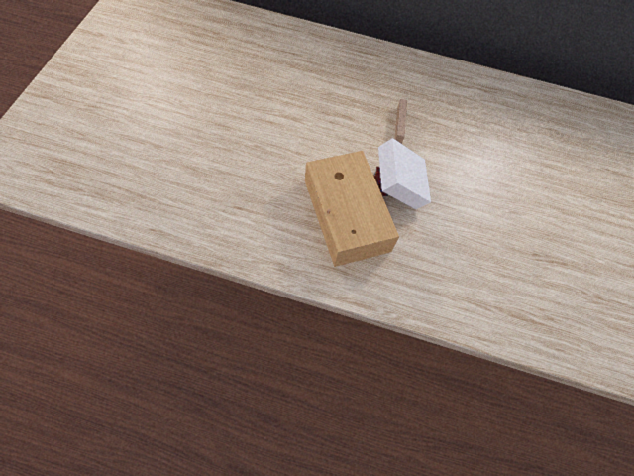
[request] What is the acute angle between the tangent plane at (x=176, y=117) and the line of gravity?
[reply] About 90°.
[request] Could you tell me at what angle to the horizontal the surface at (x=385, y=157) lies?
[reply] About 52°.
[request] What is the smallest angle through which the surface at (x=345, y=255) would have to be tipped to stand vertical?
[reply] About 1°.
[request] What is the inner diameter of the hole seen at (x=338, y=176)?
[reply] About 0.020 meters.
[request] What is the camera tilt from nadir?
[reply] About 27°.
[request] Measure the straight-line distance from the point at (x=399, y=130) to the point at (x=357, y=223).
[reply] About 0.291 meters.
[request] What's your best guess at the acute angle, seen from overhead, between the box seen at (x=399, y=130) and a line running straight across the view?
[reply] About 82°.
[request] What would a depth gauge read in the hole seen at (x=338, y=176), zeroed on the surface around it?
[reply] About 0.016 meters.
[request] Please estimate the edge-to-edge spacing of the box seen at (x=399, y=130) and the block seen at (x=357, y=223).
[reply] About 0.117 meters.
